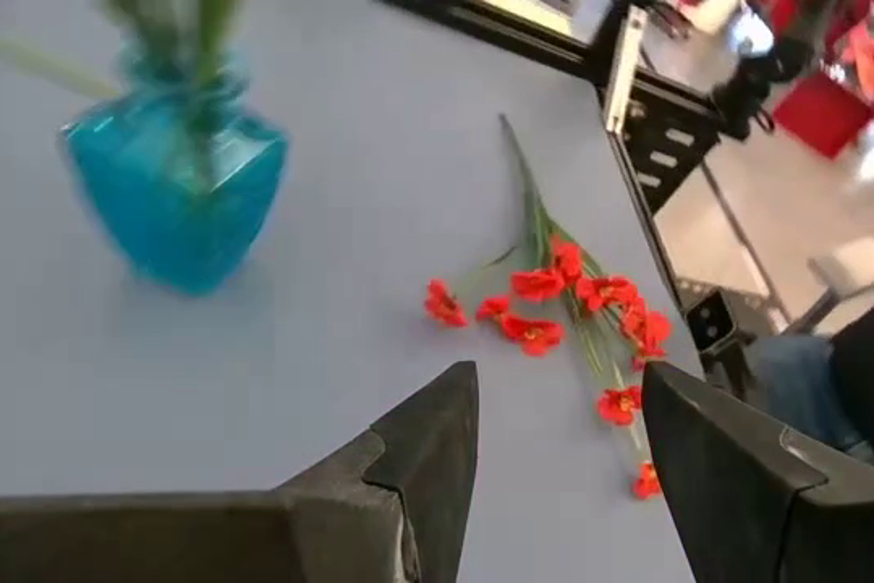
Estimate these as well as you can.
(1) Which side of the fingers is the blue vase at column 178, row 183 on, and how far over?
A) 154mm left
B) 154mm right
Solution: A
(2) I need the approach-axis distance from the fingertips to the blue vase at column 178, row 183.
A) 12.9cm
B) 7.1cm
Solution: A
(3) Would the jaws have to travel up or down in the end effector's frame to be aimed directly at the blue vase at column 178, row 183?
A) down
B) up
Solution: B
